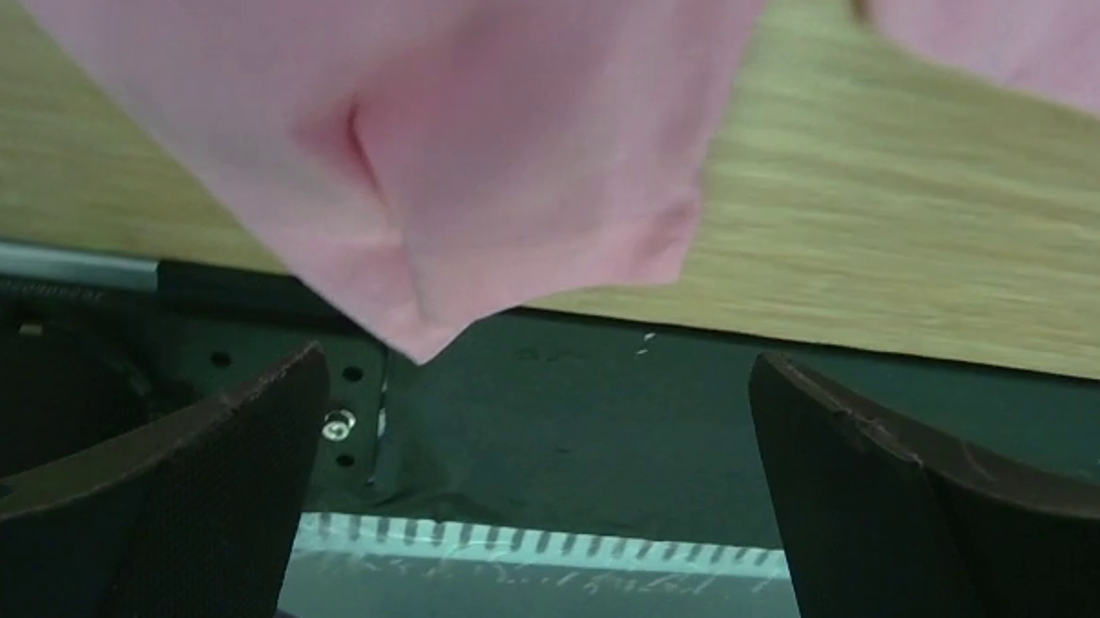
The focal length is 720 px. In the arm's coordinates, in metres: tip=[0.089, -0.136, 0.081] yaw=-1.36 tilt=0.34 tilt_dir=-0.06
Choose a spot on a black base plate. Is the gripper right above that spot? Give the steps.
Black base plate: at (575, 389)
Where the gripper would land: (521, 212)
Offset right in the picture ≈ 0.018 m
Offset up in the picture ≈ -0.069 m
Picture right, in the arm's axes = (cos(yaw), sin(yaw)) = (cos(-1.36), sin(-1.36)) = (0.209, -0.978)
Picture up, in the arm's axes = (-sin(yaw), cos(yaw)) = (0.978, 0.209)
Move = offset right * picture right + offset up * picture up = 0.018 * (0.209, -0.978) + (-0.069) * (0.978, 0.209) = (-0.064, -0.032) m
New position = tip + move = (0.089, -0.136) + (-0.064, -0.032) = (0.025, -0.168) m
Distance to move = sqrt((-0.064)^2 + (-0.032)^2) = 0.072 m
Lined up (within 0.02 m)? 0.072 >= 0.02, so no
